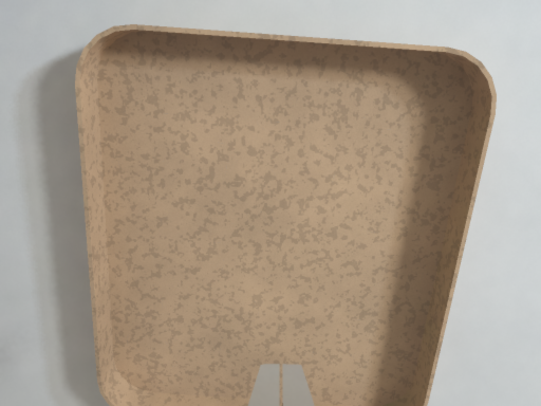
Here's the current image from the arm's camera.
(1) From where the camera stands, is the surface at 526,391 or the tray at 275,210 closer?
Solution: the tray at 275,210
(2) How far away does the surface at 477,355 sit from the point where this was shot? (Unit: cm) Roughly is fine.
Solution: ~28cm
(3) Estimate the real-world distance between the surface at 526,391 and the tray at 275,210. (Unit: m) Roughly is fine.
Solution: ~0.21m
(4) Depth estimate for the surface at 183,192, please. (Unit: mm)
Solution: ~247mm
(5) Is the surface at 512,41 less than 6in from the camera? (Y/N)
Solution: N
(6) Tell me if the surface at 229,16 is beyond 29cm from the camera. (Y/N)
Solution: N
